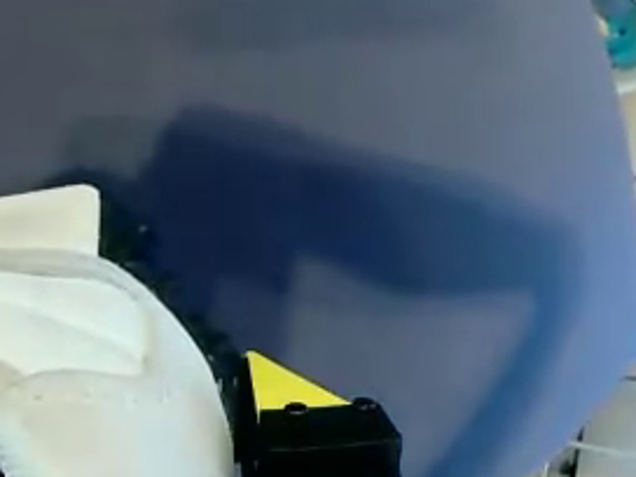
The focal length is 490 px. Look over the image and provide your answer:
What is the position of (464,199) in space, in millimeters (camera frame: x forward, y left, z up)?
(422, -130, 31)

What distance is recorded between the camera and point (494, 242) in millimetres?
447

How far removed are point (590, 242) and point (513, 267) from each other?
0.188 meters

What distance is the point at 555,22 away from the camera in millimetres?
544

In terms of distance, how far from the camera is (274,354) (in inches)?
12.70

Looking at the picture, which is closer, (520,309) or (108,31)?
(108,31)

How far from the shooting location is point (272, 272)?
0.321 metres

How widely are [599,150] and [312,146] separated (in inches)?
18.63

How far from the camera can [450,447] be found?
423 millimetres

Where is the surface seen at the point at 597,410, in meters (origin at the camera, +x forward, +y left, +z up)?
(0.609, -0.419, -0.257)

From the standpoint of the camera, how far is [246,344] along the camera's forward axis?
0.311 metres

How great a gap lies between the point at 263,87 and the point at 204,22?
0.194 feet

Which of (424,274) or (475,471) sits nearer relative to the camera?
(424,274)

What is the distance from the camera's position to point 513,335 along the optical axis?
46.8 centimetres

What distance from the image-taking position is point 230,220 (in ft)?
0.999

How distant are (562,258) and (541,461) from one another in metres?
0.248

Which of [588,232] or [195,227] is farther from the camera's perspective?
[588,232]
